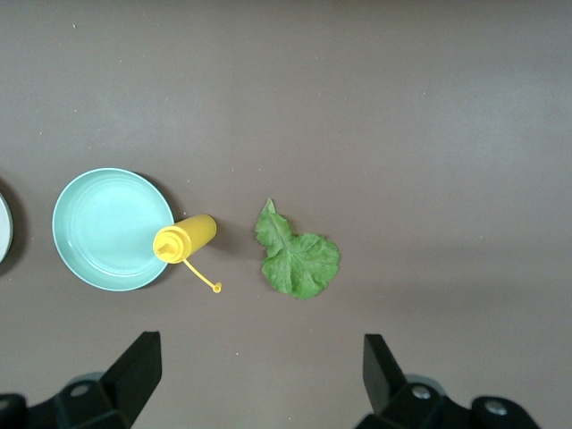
Q: If a laser pointer's dot moved from the yellow bottle @ 175,241 to the leaf on a screen displaying this picture, would it travel right or left?
A: right
Q: If I'm facing the camera, should I look to my left or right of the leaf to find the yellow bottle @ 175,241?
A: right
